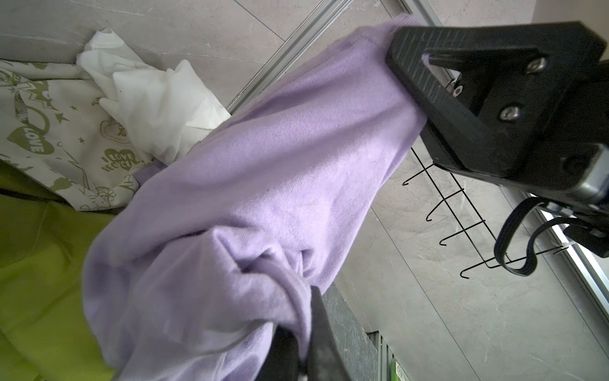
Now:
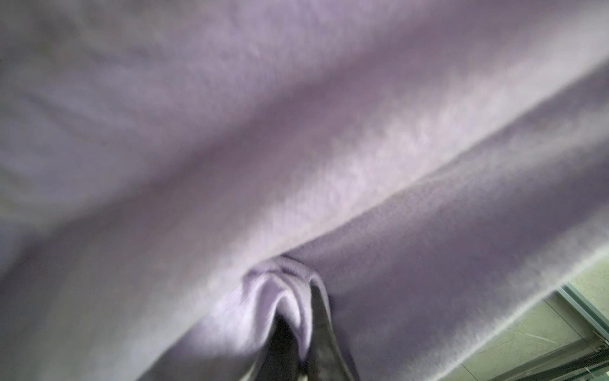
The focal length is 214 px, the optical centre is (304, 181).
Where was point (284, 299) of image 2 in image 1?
moved
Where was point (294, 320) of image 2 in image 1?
moved
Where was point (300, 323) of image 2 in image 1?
moved
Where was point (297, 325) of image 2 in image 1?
moved
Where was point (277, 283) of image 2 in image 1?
moved
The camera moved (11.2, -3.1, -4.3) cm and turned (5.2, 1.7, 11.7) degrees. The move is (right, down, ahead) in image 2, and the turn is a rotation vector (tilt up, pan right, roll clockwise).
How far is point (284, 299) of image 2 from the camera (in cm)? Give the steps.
In image 1: it moved, so can't triangulate
Depth by eye ≈ 7.7 cm
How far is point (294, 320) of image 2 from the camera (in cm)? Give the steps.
In image 1: it moved, so can't triangulate
Depth by eye ≈ 7.3 cm
